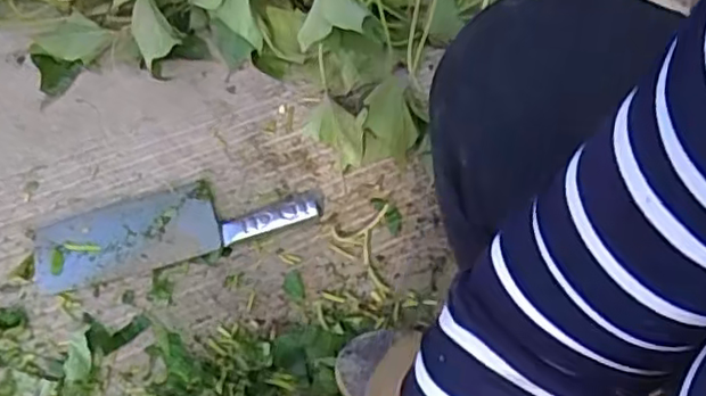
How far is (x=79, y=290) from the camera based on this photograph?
0.759 m

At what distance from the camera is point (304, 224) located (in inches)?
31.85

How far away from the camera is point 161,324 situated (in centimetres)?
74.9

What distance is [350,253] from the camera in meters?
0.799

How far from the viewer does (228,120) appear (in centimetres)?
88.3

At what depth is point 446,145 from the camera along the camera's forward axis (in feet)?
1.359

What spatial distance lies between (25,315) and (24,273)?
50mm

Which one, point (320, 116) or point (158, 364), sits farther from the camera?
point (320, 116)

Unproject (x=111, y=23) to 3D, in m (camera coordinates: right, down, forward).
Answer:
(-0.307, -0.222, 0.923)

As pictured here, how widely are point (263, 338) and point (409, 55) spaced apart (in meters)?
0.433

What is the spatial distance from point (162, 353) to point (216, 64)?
1.238ft

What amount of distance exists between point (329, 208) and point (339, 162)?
0.060m

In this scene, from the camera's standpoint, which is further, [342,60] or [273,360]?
[342,60]

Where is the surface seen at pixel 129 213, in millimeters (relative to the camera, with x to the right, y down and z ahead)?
(-247, 17, 802)

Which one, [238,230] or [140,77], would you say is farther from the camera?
[140,77]

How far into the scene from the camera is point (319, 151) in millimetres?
862

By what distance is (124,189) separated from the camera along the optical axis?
0.827 metres

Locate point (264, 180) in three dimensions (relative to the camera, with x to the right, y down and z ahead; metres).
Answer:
(-0.102, -0.020, 0.842)

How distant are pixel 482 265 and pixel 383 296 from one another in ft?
1.484

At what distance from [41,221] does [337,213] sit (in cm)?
32.8

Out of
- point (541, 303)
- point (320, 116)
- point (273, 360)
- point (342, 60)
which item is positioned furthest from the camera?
point (342, 60)

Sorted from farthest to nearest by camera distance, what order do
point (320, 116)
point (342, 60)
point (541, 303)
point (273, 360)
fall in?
point (342, 60) > point (320, 116) > point (273, 360) > point (541, 303)

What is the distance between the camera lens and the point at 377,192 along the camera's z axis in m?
0.845
